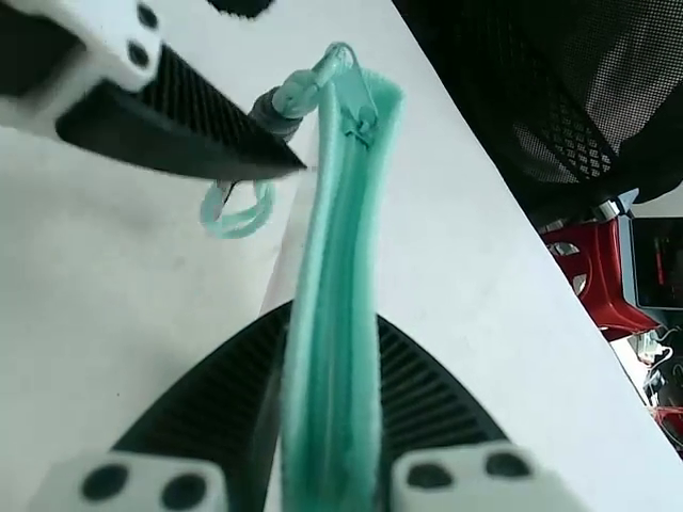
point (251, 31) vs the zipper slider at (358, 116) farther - Point (251, 31).
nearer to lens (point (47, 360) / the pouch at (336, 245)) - The pouch at (336, 245).
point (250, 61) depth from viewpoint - 14 in.
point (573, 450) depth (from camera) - 17 in.
